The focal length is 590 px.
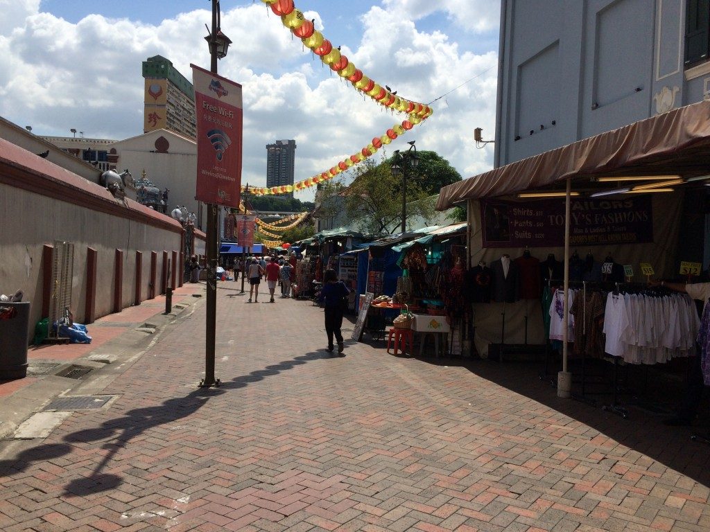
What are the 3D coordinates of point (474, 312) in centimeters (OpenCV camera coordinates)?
(234, 90, 1157)

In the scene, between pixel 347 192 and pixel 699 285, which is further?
pixel 347 192

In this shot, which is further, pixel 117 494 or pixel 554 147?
pixel 554 147

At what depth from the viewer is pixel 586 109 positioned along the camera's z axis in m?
13.0

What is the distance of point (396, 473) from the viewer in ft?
17.2

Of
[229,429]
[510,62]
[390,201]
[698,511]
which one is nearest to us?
[698,511]

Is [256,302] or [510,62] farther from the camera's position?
[256,302]

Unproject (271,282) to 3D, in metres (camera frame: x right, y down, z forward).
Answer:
(-3.64, 0.74, 25.70)

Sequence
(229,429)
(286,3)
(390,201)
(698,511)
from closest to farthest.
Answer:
(698,511)
(229,429)
(286,3)
(390,201)

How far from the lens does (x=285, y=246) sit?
71.9m

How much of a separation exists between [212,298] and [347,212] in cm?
2752

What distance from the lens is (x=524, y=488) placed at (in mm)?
4977

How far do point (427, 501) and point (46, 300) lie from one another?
978 cm

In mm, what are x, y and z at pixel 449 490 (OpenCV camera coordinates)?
(783, 1856, 4887)

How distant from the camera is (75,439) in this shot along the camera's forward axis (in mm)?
6047

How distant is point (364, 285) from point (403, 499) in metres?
14.6

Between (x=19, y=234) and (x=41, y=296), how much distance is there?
1.62 m

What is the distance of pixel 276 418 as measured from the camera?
6965 millimetres

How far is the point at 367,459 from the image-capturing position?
5.57 meters

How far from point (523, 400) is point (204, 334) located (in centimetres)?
903

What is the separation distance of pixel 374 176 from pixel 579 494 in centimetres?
3018

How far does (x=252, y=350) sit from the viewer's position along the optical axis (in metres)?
12.3

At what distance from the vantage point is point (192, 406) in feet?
24.7
